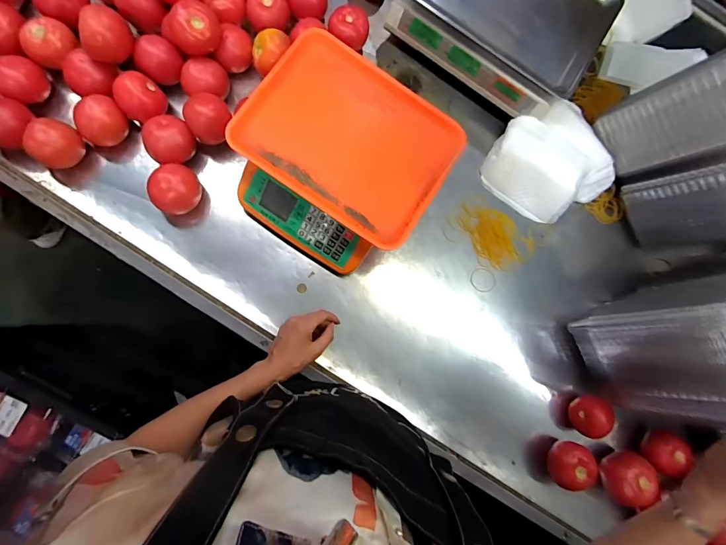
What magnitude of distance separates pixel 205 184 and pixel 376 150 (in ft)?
1.021

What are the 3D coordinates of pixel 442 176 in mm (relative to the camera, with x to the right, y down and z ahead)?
(121, -145, 570)

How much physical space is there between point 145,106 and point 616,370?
860 mm

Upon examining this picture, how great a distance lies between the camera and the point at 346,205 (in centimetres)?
55.5

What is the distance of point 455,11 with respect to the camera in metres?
0.658

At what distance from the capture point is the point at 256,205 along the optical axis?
0.612 m

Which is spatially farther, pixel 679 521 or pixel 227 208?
pixel 227 208

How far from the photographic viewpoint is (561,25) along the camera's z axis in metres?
0.675

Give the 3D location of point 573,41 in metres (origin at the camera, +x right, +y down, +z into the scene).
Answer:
(0.373, -0.409, 0.664)

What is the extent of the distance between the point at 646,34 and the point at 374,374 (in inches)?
36.45

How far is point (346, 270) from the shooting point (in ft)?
2.034

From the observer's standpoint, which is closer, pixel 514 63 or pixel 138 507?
pixel 138 507

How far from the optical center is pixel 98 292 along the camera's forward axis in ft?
4.934

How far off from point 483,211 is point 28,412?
902mm

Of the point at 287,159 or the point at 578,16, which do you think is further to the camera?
the point at 578,16

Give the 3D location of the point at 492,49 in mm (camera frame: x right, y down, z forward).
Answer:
(230, -394, 664)

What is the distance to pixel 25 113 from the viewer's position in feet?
1.931

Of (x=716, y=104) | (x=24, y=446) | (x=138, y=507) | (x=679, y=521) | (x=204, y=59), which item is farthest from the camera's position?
(x=24, y=446)

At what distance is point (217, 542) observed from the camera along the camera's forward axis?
0.208 metres

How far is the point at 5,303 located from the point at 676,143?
6.716ft

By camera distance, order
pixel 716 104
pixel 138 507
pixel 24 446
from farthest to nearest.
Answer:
pixel 24 446 > pixel 716 104 > pixel 138 507

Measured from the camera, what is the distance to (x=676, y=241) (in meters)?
0.884

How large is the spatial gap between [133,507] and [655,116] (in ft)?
2.635
